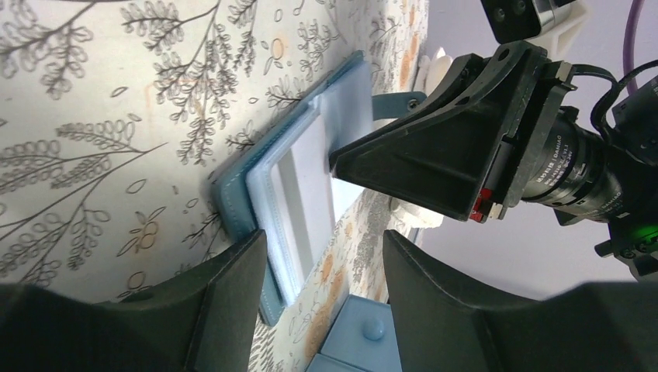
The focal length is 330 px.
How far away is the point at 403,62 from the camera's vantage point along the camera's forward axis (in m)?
0.351

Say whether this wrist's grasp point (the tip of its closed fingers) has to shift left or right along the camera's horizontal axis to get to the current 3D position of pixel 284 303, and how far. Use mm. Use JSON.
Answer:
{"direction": "left", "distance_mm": 23}

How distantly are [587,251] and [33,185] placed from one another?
0.827 meters

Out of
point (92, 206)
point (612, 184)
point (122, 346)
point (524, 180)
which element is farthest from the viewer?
point (612, 184)

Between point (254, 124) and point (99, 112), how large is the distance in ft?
0.214

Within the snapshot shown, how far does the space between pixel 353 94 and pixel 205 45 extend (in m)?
0.126

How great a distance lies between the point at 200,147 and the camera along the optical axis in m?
0.119

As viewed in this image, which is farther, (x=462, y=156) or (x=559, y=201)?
(x=559, y=201)

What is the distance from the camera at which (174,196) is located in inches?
4.43

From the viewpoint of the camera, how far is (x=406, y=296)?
0.104 metres

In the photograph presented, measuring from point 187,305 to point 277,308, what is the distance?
121 mm

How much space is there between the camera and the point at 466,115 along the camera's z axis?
184 millimetres

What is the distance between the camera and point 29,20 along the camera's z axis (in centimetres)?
6.9

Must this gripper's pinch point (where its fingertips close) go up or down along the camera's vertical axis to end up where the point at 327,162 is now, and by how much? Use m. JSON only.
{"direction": "up", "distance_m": 0.035}

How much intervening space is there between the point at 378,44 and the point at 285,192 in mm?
176

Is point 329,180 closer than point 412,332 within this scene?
No

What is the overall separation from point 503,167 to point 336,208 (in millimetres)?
105

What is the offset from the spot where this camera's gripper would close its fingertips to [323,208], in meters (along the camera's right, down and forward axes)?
(-0.002, -0.007, 0.056)

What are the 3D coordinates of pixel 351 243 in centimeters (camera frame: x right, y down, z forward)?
(2.0, 5.0, 31.0)

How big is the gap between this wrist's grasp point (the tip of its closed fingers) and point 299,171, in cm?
3.7

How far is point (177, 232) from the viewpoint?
0.382 ft

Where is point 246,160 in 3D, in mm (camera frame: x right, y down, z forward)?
(-35, -12, 138)

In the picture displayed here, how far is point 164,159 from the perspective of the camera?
106mm

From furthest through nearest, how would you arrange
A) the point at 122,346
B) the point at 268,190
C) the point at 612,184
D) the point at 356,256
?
the point at 356,256
the point at 612,184
the point at 268,190
the point at 122,346

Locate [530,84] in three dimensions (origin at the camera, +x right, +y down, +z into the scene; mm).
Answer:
(107, -56, 176)

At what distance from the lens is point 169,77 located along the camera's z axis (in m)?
0.102

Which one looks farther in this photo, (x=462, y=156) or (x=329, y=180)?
(x=329, y=180)
